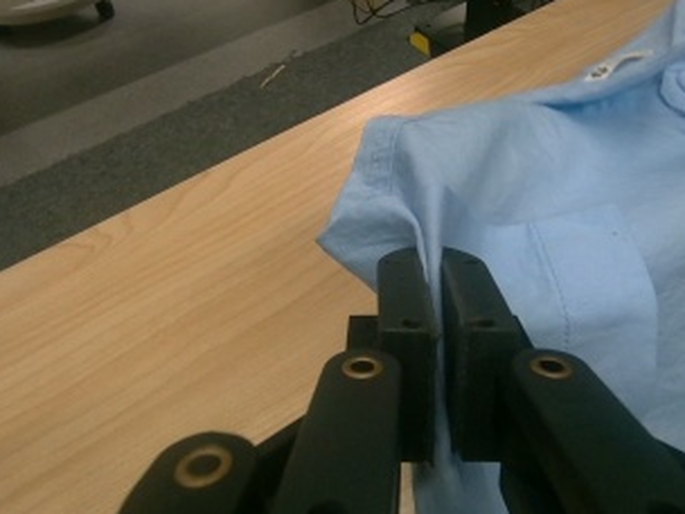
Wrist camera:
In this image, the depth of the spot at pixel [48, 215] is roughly 46 in.
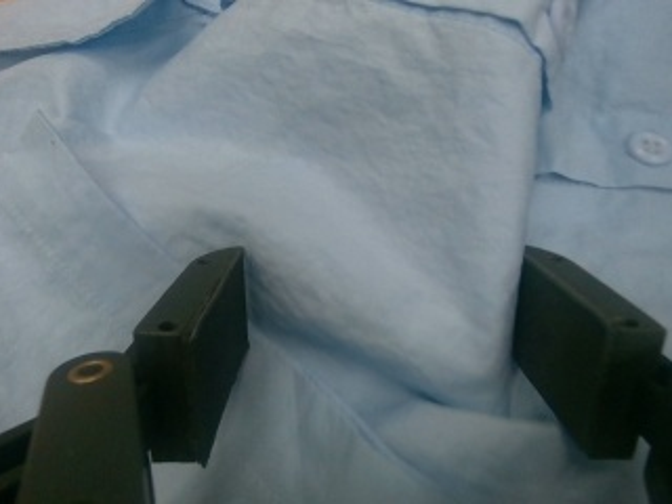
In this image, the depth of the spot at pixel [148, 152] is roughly 5 in.
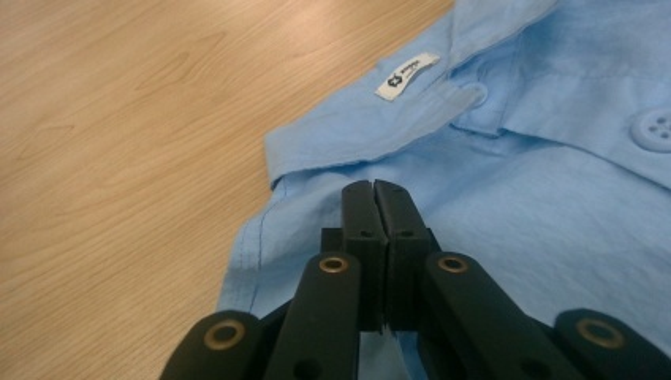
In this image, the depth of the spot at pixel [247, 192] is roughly 6 in.
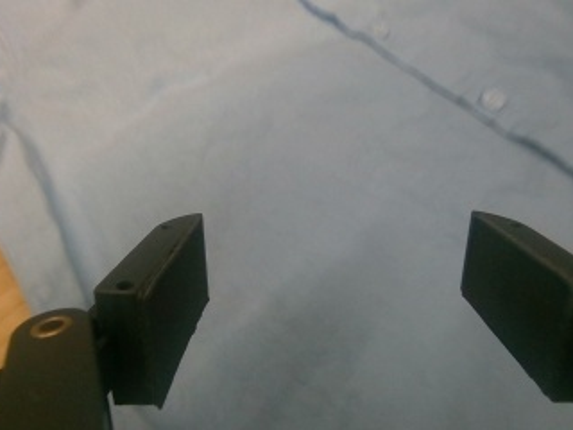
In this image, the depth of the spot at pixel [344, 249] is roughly 6 in.
